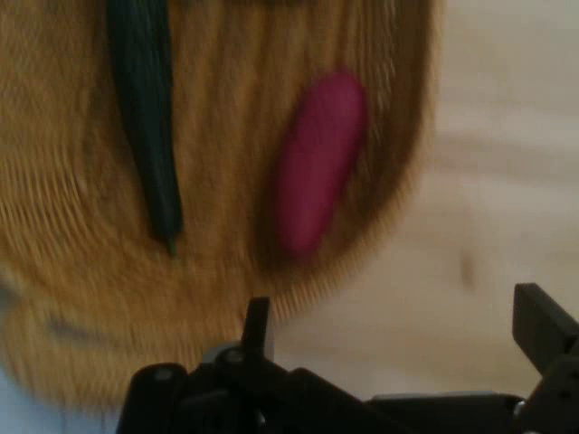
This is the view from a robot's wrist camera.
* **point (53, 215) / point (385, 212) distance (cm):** 20.2
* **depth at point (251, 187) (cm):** 35.0
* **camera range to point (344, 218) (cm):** 33.9
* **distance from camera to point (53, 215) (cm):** 33.9
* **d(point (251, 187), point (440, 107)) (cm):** 13.8
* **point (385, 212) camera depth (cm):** 32.2
